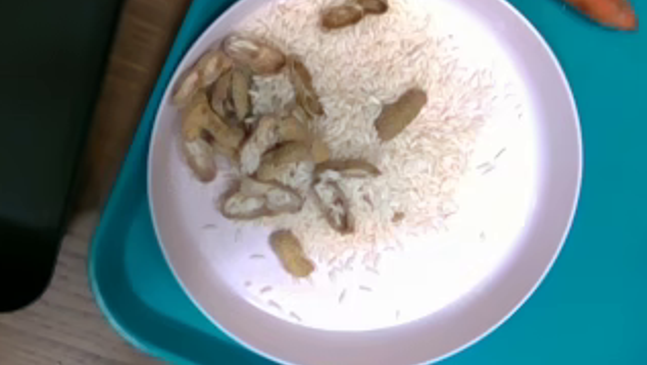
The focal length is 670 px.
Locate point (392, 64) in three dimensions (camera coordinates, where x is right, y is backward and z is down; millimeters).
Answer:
(29, -290, -51)

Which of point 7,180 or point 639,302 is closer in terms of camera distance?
point 7,180

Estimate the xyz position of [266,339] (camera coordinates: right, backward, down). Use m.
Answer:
(-0.028, -0.313, 0.074)

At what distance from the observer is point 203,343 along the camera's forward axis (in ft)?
1.043

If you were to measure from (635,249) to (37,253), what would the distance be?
28.3 centimetres

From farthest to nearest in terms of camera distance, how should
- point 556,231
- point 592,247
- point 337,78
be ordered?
point 592,247
point 556,231
point 337,78

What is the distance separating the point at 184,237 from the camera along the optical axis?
297 mm

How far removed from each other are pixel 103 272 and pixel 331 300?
0.355 feet

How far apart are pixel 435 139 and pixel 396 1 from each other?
0.063m

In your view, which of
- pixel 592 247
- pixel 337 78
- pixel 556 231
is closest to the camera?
pixel 337 78

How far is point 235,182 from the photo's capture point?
293 millimetres

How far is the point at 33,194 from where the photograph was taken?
0.293 metres

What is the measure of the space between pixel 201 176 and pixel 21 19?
0.104 m

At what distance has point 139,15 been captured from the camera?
0.282 m

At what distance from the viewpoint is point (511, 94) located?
0.302 metres

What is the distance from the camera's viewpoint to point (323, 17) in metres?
0.281

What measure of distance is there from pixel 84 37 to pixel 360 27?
119 mm

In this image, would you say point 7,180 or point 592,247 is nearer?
point 7,180

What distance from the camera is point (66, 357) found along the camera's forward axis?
31.8 cm

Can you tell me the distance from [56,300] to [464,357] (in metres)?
0.203

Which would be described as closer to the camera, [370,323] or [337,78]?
[337,78]

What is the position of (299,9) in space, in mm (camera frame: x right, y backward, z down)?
(-11, -278, -73)

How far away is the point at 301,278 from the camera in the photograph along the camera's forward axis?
31.5 centimetres
